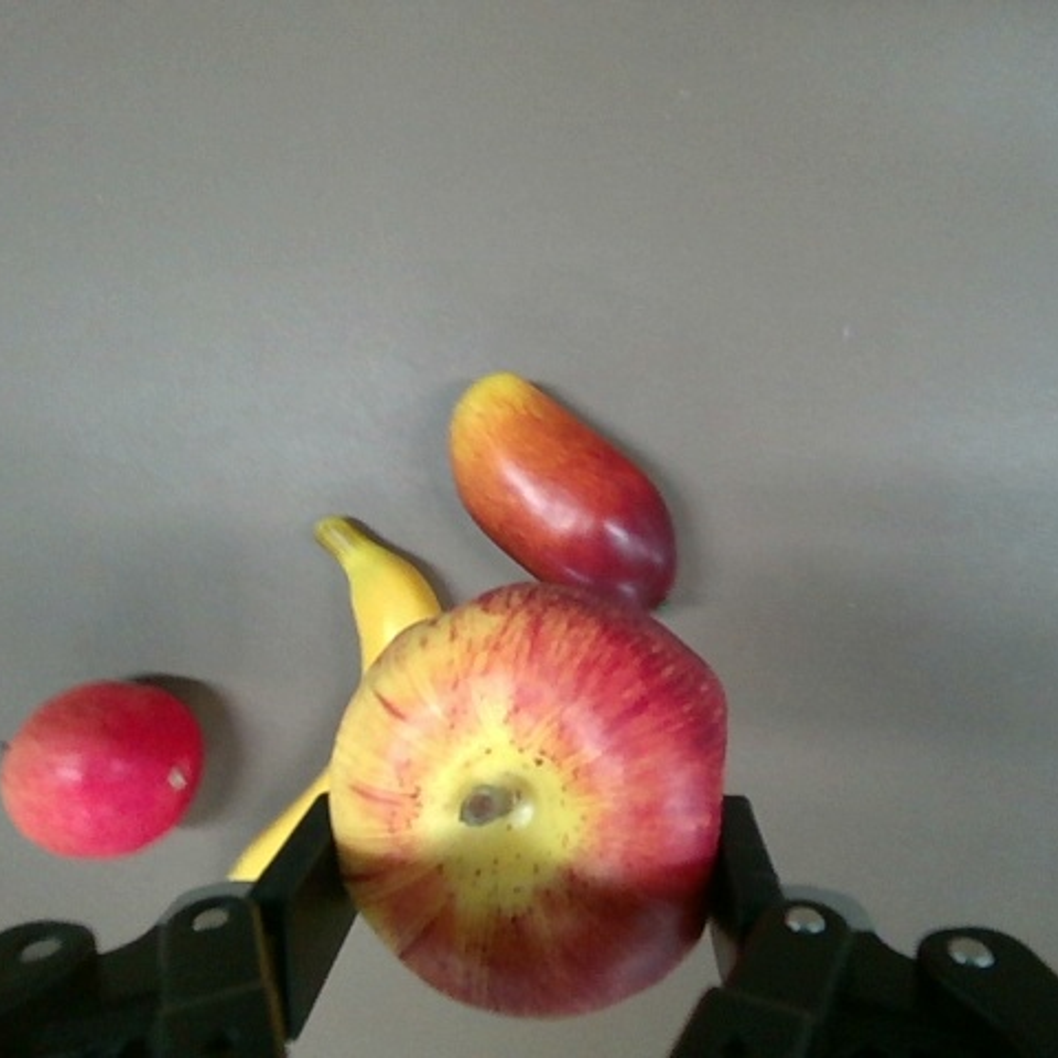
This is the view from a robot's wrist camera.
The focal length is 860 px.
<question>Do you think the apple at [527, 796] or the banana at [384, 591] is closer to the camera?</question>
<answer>the apple</answer>
